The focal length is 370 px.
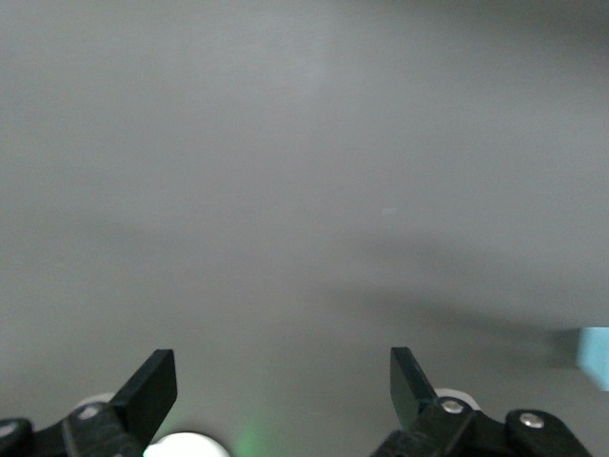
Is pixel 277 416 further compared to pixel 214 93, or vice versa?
pixel 277 416

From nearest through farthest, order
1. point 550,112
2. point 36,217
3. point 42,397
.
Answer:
point 550,112, point 36,217, point 42,397

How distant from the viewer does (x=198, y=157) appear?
53.8 cm

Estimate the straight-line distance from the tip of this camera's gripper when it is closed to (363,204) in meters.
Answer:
0.381

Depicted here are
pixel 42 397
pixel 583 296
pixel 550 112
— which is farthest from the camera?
pixel 42 397

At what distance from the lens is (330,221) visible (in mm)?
532

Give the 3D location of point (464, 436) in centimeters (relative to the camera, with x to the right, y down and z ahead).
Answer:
(4.0, 5.2, 9.4)

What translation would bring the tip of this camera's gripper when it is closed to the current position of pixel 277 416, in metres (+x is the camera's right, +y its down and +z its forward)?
(-0.041, 0.252, 0.462)

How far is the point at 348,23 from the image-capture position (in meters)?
0.468

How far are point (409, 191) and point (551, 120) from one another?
19.3cm

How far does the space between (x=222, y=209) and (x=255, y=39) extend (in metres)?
0.239

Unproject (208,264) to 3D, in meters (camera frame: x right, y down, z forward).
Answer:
(-0.154, 0.049, 0.577)

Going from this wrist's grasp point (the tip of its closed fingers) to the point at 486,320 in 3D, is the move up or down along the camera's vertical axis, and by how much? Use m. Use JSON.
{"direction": "down", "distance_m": 0.066}

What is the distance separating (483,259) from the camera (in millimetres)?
514

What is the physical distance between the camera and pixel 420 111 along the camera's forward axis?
480 mm

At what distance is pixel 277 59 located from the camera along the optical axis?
490 mm

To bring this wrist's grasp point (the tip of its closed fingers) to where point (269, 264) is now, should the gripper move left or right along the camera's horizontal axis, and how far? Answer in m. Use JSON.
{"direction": "left", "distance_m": 0.047}

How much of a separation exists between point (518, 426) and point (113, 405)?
11.8cm

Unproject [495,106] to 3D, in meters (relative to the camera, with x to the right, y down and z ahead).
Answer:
(0.239, -0.161, 0.466)

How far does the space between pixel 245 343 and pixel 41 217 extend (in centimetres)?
39.4

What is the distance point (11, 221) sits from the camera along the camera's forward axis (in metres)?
0.610

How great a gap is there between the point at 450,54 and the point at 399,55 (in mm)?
63

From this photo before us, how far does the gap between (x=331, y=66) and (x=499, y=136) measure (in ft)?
0.775

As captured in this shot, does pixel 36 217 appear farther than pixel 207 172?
Yes

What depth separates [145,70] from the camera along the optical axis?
51.9cm

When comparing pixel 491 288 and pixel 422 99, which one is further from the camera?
pixel 491 288

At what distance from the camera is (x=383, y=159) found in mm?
501
